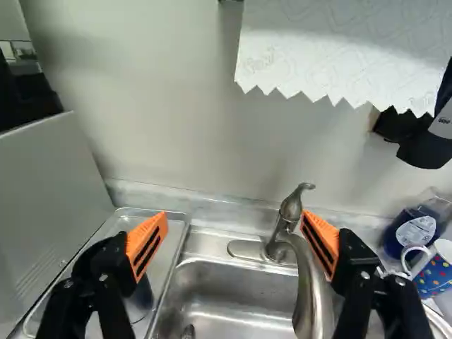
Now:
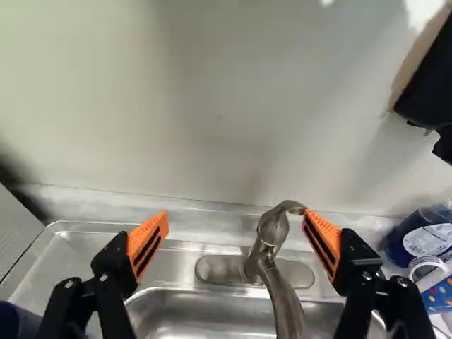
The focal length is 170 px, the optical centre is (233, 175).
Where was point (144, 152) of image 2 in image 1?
[200, 156]
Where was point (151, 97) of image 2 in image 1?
[214, 120]
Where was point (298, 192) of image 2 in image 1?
[308, 191]
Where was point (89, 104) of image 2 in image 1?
[173, 123]
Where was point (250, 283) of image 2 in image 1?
[271, 261]
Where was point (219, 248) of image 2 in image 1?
[245, 236]
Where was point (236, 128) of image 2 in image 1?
[266, 141]
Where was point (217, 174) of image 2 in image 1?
[248, 175]
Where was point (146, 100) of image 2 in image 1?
[210, 122]
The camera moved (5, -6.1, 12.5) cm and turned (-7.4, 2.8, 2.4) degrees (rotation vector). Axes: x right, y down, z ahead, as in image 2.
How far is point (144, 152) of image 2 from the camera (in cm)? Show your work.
Match in image 1: (200, 156)
Lens distortion: small
Corrected for the turn = (200, 156) rotated by (7.4, -2.8, -2.4) degrees = (189, 135)
Shift in x = 189 - 144 = 45 px
Pixels from centre = 189 - 233 = -44 px
Depth = (focal length · move right - pixels from centre · move ahead) / shift = (170 · 5 - (-44) · 12.5) / 45 = (850 - (-550)) / 45 = 1400 / 45 = 31.1 cm
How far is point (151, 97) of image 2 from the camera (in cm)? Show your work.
Match in image 1: (214, 120)
Lens distortion: small
Corrected for the turn = (214, 120) rotated by (7.4, -2.8, -2.4) degrees = (201, 95)
Shift in x = 201 - 151 = 50 px
Pixels from centre = 201 - 233 = -32 px
Depth = (focal length · move right - pixels from centre · move ahead) / shift = (170 · 5 - (-32) · 12.5) / 50 = (850 - (-400)) / 50 = 1250 / 50 = 25.0 cm
